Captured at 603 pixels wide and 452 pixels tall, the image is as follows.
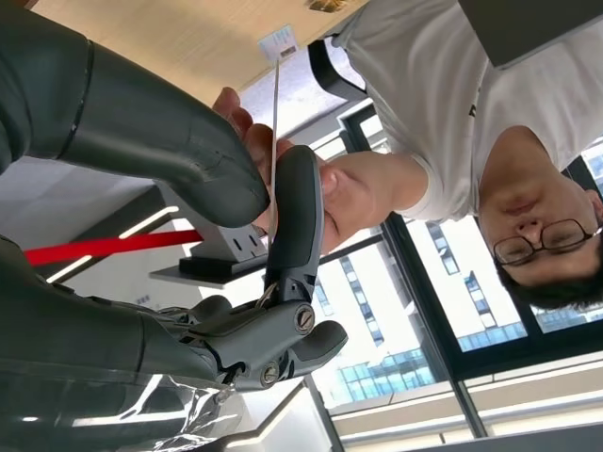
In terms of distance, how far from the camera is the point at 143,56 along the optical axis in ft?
1.660

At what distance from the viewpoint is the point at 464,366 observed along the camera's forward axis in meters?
3.624

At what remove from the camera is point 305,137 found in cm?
383.2

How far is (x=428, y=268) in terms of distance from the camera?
147.47 inches

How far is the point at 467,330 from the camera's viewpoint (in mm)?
3618

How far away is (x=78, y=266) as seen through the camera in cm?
389.7

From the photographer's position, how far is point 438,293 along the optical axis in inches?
146.03

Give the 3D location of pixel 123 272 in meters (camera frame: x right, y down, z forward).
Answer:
(-1.675, 0.439, 3.696)

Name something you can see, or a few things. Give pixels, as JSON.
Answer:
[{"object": "thin white ID card", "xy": [278, 85]}]

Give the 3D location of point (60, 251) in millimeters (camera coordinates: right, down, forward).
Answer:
(-601, 65, 966)

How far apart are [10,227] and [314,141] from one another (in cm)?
264.2

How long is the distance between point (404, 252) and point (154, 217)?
225.9 cm

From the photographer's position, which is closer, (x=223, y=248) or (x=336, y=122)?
(x=223, y=248)

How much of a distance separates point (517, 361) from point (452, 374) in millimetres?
531

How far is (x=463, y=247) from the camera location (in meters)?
3.642

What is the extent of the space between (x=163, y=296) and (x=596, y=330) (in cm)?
346.5
